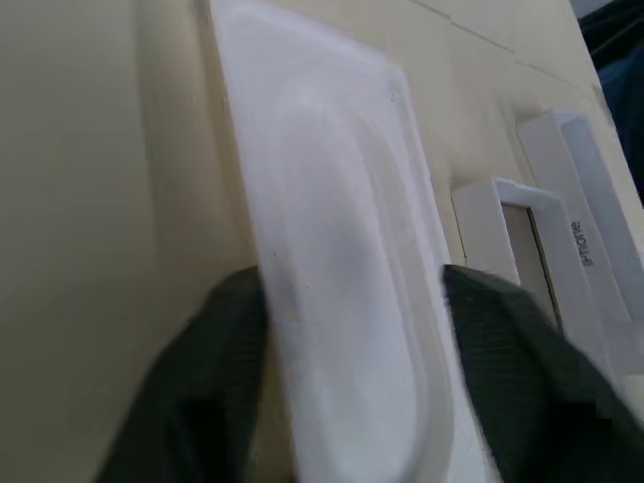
Which of these two is further from the camera: point (396, 407), point (174, 141)?
=> Point (396, 407).
Depth estimate for point (561, 268), please.
=> Approximately 9.4 inches.
Report the depth value at point (499, 31).
=> Approximately 11.8 inches.
distance camera point (322, 60)
=> Approximately 5.9 inches.
Less than 4 inches from the camera: is that where point (323, 77) is? Yes or no?
=> No.
In this picture, how far from the camera is point (363, 166)?
=> Approximately 5.9 inches.
